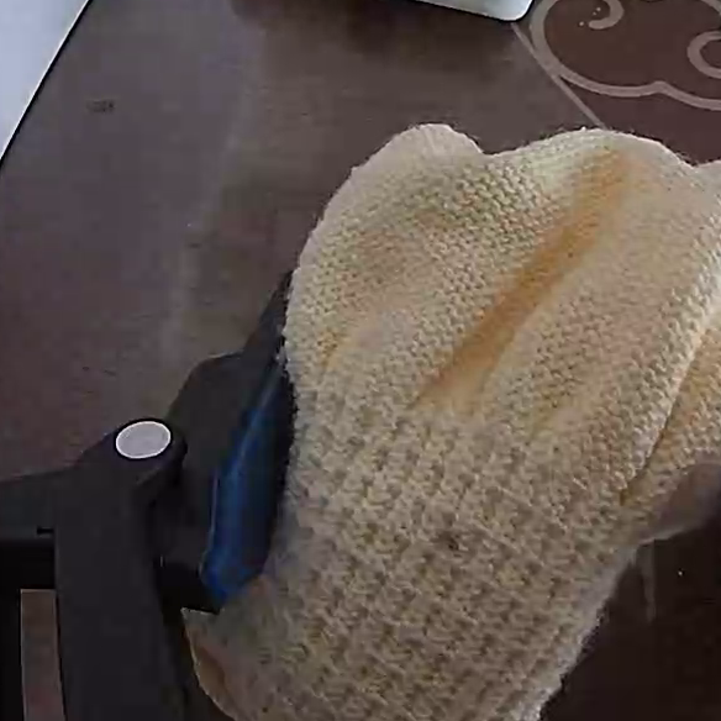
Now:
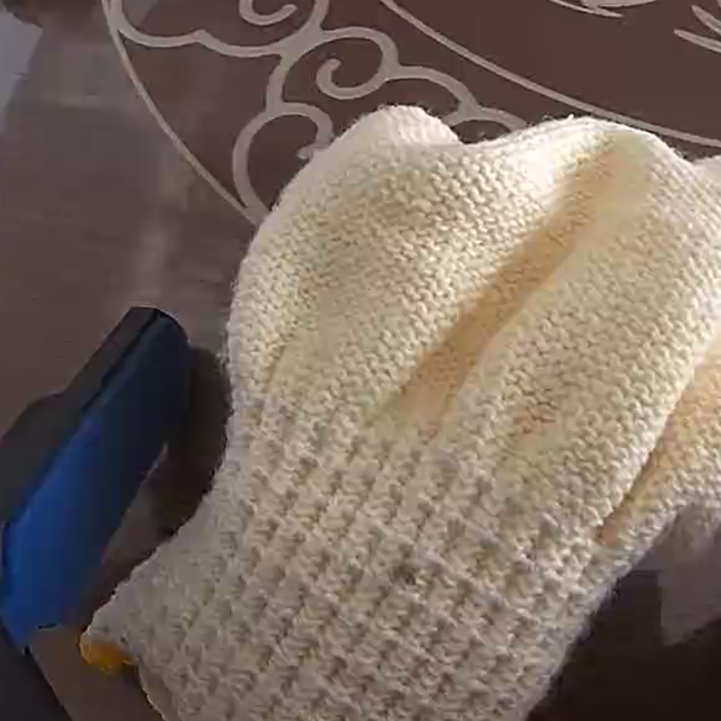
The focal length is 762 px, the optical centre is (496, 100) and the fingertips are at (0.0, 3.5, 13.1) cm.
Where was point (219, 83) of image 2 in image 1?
[694, 134]
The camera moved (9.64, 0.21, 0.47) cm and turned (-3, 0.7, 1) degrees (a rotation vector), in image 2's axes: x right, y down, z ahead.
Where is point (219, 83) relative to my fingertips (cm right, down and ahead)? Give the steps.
In image 1: (694, 134)
Lens distortion: small
With the camera's turn undone = (694, 134) rotated by (3, -0.7, -1) degrees = (684, 91)
Parallax in x = 684 - 219 = 465 px
Pixels from centre = 684 - 496 = 188 px
Depth = (focal length × move right - pixels from centre × move ahead) / parallax = (762 × 9.64 - 188 × 0.47) / 465 = (7345.68 - 88.36) / 465 = 7257.32 / 465 = 15.6 cm
Right of the camera ≈ -6.0 cm
Down from the camera ≈ -0.4 cm
Offset = (right, down, depth) - fingertips = (-6.0, -0.4, 15.6) - (0.0, 3.5, 13.1) = (-6.0, -3.9, 2.5) cm
If I closed now, would that point be between the fingertips? no
